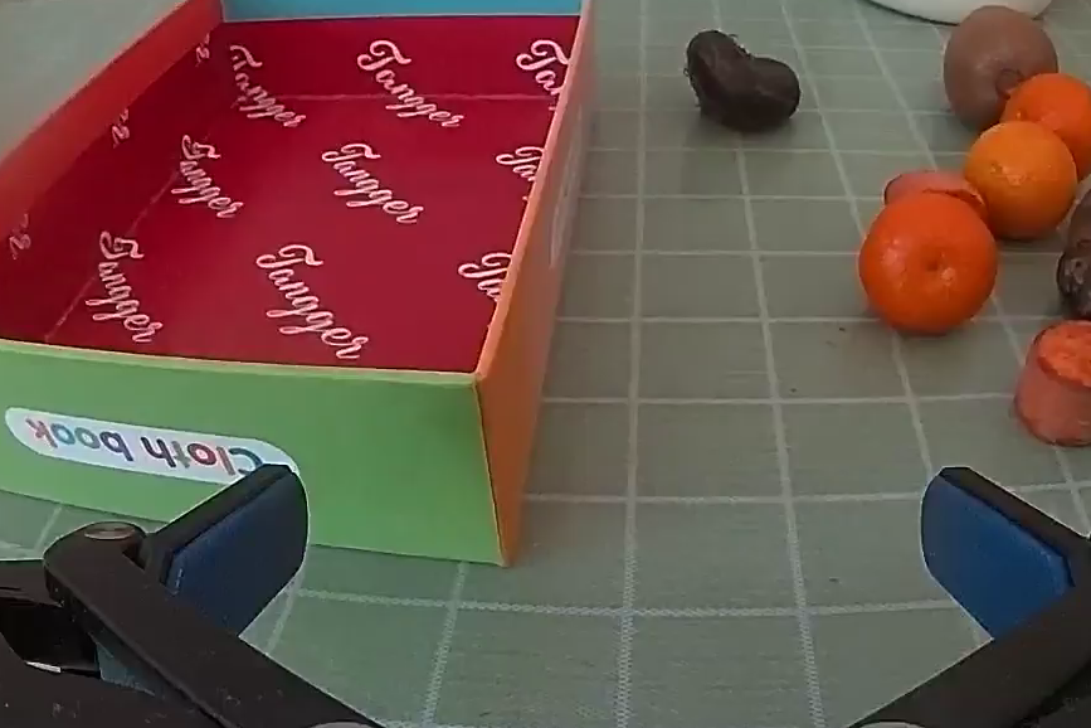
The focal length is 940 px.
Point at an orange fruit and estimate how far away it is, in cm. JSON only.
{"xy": [929, 250], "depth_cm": 24.3}
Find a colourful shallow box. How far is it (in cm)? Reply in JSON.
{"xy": [292, 227], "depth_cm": 30.5}
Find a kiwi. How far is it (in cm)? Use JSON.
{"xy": [998, 45], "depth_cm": 33.4}
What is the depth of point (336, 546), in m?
0.196
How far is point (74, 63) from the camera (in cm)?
43.8
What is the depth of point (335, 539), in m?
0.195
